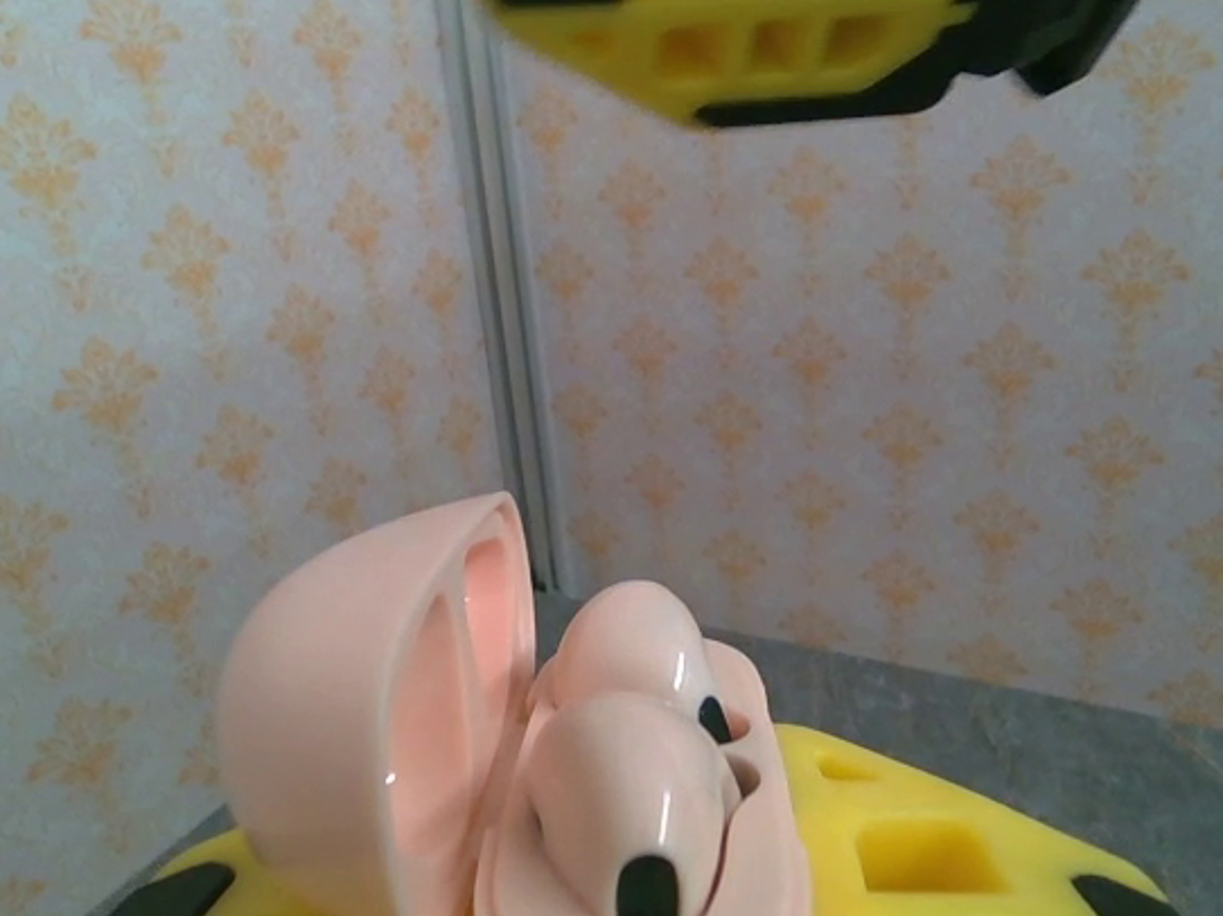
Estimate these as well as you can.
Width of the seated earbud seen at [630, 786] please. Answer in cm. 1.4 cm
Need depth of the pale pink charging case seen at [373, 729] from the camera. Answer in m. 0.053 m
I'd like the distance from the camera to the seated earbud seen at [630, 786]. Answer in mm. 57 mm
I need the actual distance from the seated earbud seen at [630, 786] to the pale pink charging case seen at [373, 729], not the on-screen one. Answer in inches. 0.7 in
